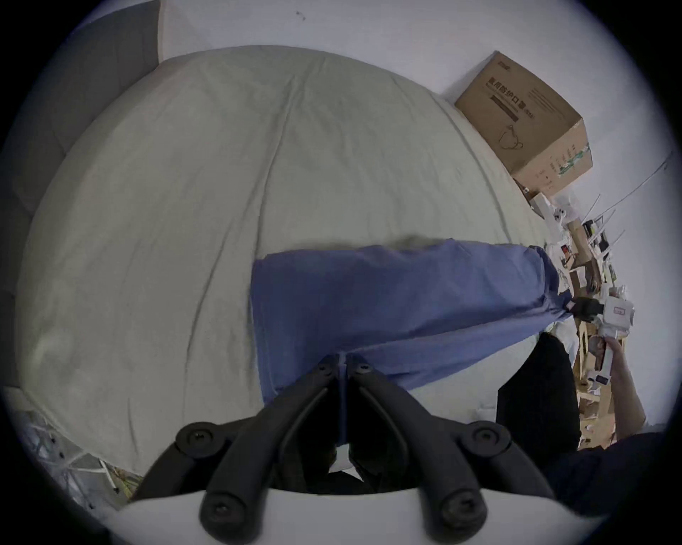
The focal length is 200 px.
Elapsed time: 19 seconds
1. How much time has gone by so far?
So far, 19 seconds have gone by.
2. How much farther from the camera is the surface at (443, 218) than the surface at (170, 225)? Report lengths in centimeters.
12
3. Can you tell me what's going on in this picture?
A fisheye view shows a black gripper over a blue cloth on a pale fabric-covered surface, while another device on the right, held by a hand, pinches the cloth's far end.
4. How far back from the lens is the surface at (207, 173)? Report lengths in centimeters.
17
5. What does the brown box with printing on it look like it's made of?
Cardboard
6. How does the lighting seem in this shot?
Rather dim, with dark corners
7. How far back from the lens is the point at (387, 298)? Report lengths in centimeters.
18
